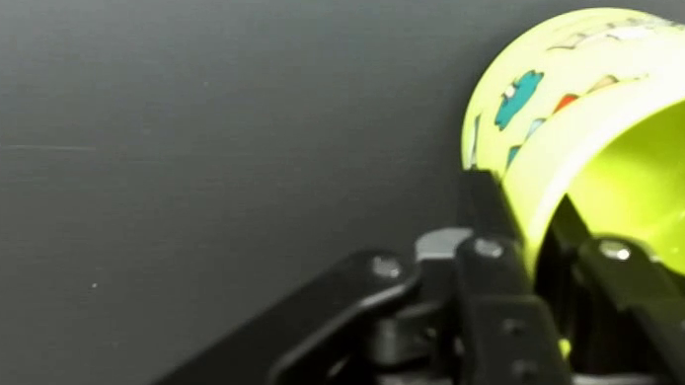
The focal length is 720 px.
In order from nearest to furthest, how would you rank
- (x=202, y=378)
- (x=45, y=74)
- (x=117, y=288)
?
1. (x=202, y=378)
2. (x=45, y=74)
3. (x=117, y=288)

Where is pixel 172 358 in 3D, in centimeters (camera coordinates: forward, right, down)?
(28.8, -6.5, 6.3)

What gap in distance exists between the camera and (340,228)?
260mm

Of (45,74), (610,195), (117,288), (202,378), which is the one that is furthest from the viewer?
(117,288)

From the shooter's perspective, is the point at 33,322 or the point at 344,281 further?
the point at 33,322

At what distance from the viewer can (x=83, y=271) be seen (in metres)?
0.278

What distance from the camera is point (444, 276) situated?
0.422 ft

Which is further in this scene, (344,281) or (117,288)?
(117,288)

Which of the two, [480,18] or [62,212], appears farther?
[62,212]

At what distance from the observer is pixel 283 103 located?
0.807 ft

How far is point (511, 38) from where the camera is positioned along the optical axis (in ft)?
0.753

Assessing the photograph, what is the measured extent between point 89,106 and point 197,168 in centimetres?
4.2

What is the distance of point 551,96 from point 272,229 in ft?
0.430

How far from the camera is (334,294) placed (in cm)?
11.5

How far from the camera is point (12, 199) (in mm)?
270

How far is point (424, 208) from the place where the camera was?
254 mm

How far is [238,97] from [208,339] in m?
0.096

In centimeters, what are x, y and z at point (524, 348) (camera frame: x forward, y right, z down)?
(9.4, 2.4, 2.0)

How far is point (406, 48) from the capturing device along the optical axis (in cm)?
23.5

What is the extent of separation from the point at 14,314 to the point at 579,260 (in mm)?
233

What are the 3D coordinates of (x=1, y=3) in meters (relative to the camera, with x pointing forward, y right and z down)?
(0.244, -0.113, -0.063)

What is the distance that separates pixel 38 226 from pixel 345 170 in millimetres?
115
